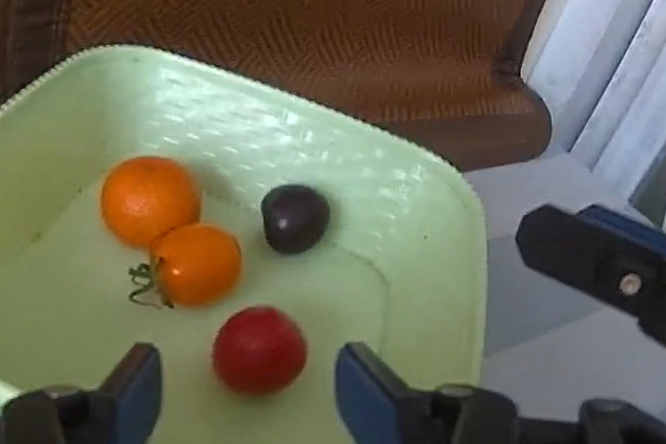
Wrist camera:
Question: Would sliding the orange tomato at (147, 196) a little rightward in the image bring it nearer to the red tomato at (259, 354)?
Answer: yes

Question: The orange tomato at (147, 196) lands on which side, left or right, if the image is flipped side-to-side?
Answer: right

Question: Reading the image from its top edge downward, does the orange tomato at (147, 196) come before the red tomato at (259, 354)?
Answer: yes

